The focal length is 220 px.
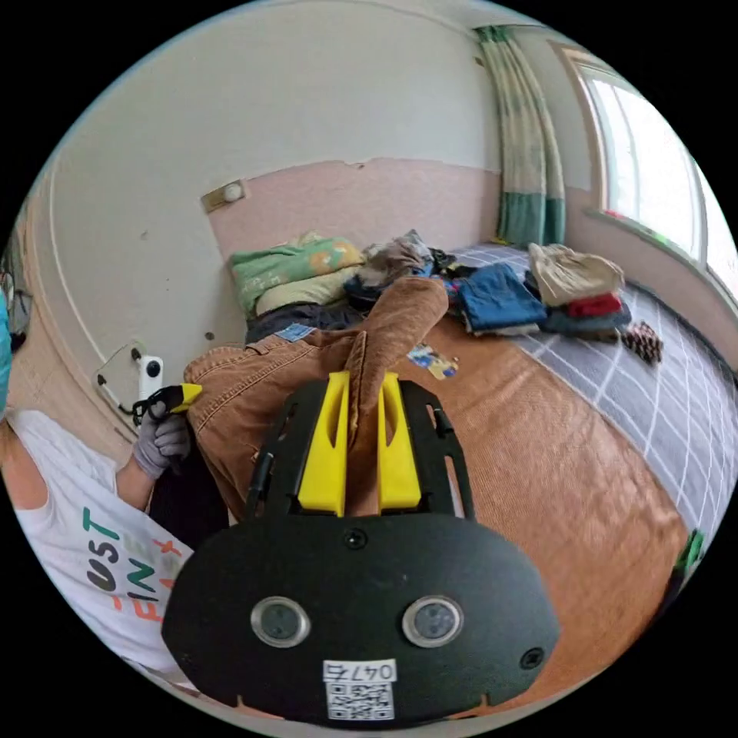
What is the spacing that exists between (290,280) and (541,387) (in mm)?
1198

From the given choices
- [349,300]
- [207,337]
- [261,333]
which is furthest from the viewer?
[207,337]

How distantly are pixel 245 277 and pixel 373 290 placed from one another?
782 millimetres

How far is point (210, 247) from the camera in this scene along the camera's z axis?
0.99 meters

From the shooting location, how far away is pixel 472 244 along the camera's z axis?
181.3 cm

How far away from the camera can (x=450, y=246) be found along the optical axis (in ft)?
5.64

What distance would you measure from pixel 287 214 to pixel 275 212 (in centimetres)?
8.0

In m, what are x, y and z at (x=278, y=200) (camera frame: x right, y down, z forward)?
(-0.579, -1.079, 1.011)

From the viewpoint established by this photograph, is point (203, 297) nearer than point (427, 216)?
Yes

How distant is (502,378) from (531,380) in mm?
101

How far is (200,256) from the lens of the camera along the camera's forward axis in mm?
983

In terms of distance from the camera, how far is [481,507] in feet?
1.19

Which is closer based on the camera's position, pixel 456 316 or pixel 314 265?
pixel 456 316

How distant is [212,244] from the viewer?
98.6 cm

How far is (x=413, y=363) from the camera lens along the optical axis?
72.0 centimetres

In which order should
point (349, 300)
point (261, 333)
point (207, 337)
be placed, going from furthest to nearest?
point (207, 337) > point (349, 300) > point (261, 333)

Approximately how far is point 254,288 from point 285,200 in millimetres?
626

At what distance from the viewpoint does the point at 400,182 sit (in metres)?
1.22

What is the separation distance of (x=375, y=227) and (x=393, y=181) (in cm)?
39.7

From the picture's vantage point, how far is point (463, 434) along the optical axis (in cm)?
50.0

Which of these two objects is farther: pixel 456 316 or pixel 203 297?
pixel 203 297

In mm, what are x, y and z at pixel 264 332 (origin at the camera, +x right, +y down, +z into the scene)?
(-435, -169, 802)

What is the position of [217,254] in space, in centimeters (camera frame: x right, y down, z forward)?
(-97.7, -75.8, 103.4)
